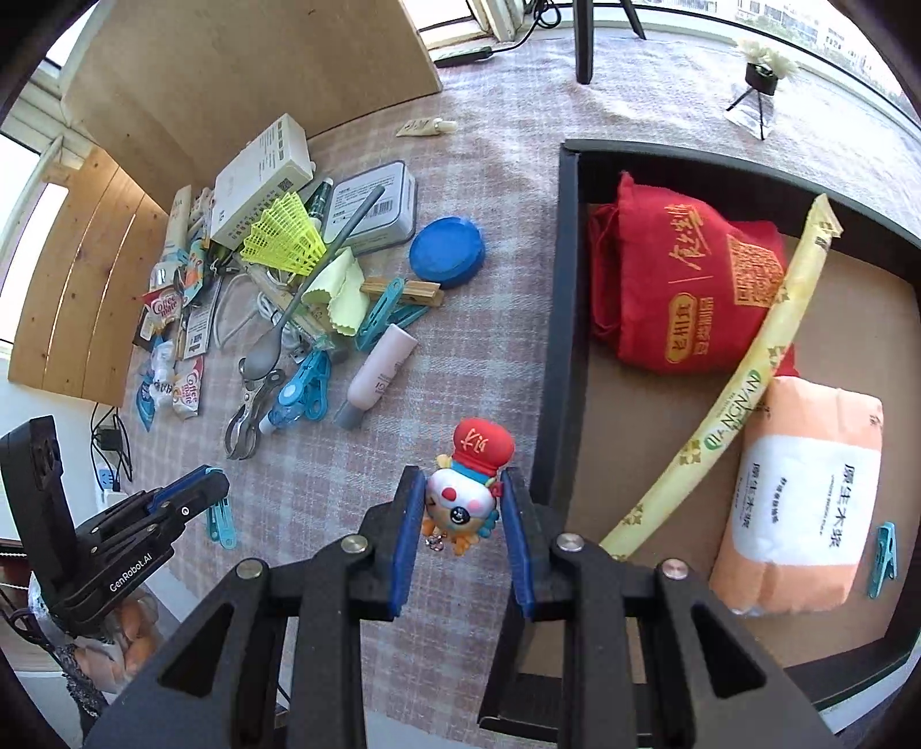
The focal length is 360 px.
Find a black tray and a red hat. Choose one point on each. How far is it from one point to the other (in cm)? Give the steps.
Black tray: pixel (555, 345), depth ≈ 14.5 cm
Red hat: pixel (483, 443), depth ≈ 12.4 cm
Offset in the image plane ≈ 4.9 cm
Depth offset = 14.5 − 12.4 = 2.1 cm
Distance = √(offset in the image plane² + depth offset²) = √(4.9² + 2.1²) = 5.3 cm
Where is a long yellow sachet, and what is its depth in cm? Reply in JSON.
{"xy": [754, 379], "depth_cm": 11.6}
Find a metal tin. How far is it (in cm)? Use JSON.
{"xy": [375, 208], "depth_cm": 22.5}
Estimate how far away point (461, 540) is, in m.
0.12
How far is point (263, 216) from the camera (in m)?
0.19
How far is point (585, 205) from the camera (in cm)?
16.5
